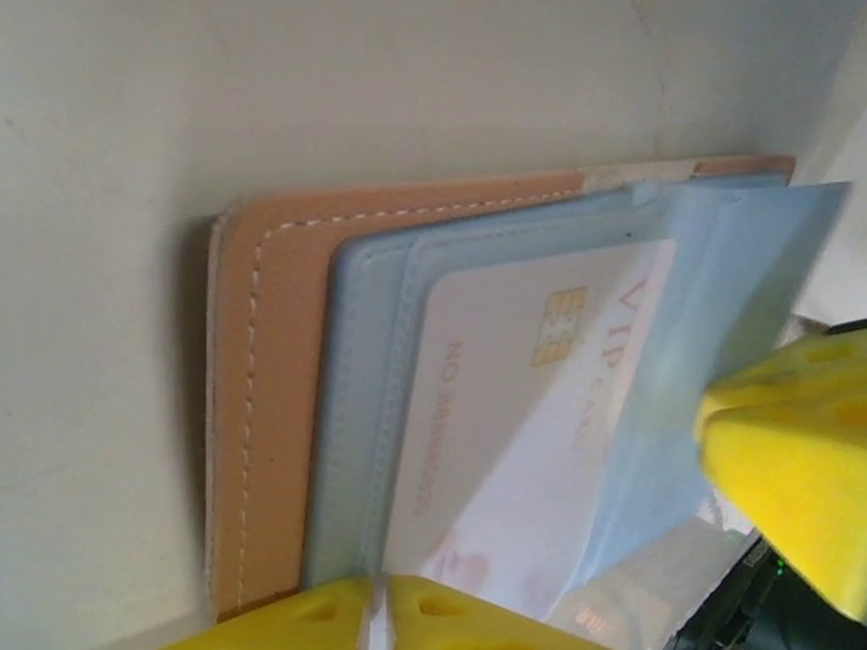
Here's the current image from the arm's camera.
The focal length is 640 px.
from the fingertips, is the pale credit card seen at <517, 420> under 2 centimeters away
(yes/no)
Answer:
no
